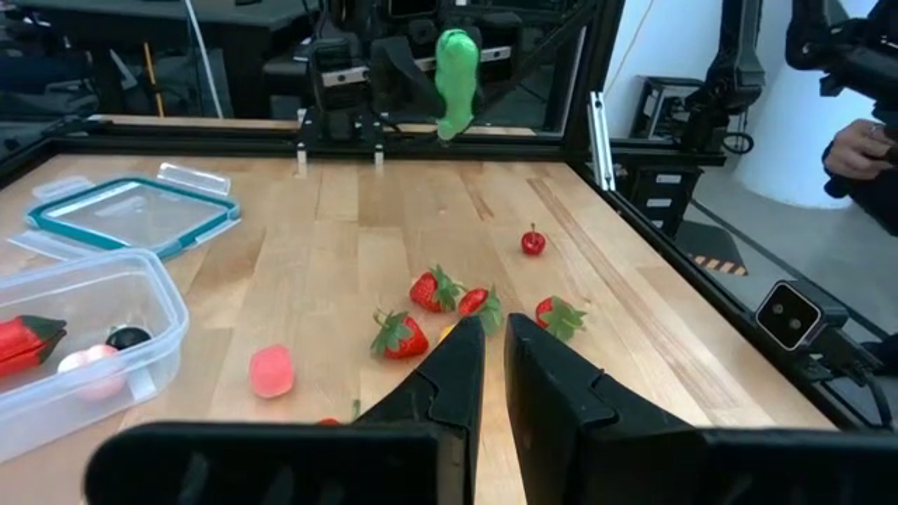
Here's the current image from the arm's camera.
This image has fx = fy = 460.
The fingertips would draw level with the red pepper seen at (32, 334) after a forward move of 153 mm.
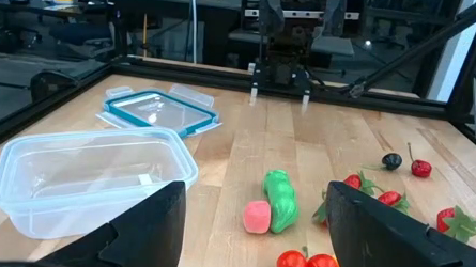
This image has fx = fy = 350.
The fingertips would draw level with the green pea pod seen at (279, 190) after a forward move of 224 mm.
